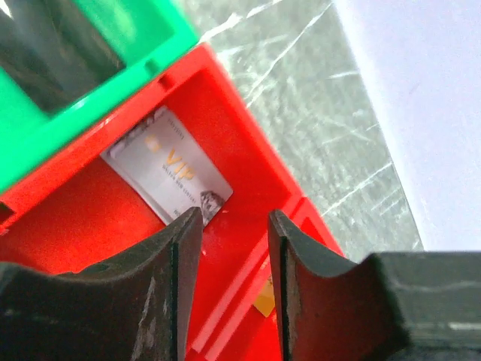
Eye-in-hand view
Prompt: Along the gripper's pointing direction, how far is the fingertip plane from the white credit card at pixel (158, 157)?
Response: 6.6 cm.

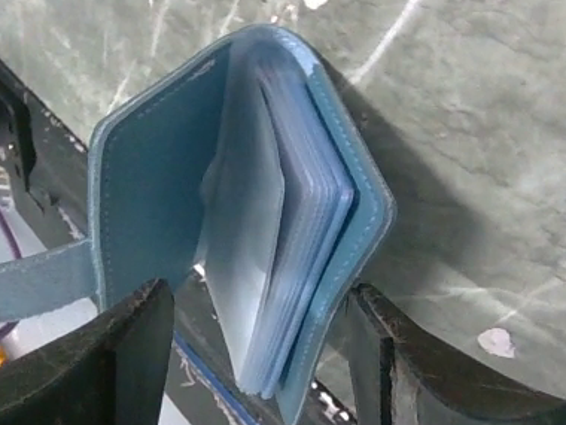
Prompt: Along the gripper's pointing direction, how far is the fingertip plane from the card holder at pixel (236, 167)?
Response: 3.9 cm.

